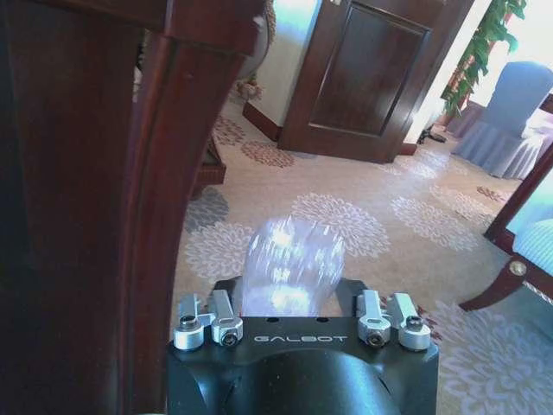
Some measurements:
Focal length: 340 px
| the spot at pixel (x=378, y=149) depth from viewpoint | 2.2 m. |
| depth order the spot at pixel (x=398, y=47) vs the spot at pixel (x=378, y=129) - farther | The spot at pixel (x=378, y=129). |
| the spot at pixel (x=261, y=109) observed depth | 2.1 m. |
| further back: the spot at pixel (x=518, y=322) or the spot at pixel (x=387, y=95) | The spot at pixel (x=387, y=95). |
